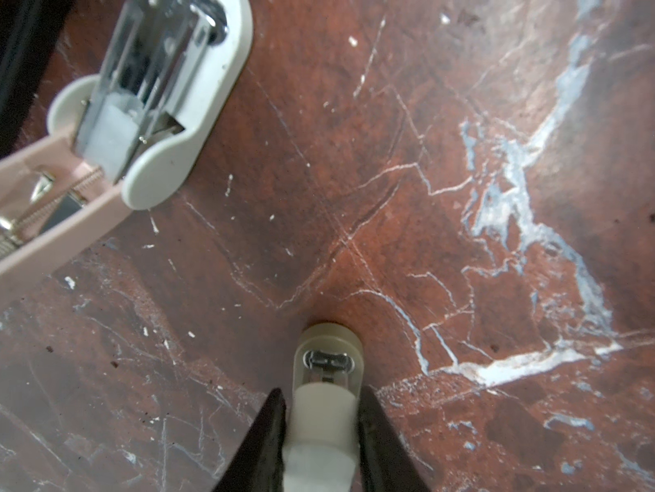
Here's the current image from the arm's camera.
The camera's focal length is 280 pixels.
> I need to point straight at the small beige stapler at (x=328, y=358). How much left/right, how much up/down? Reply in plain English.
You point straight at the small beige stapler at (x=328, y=358) after moving 0.3 cm right and 0.8 cm up.
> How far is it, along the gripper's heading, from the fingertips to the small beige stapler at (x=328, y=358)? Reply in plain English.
The approach-axis offset between the TCP and the small beige stapler at (x=328, y=358) is 1.1 cm.
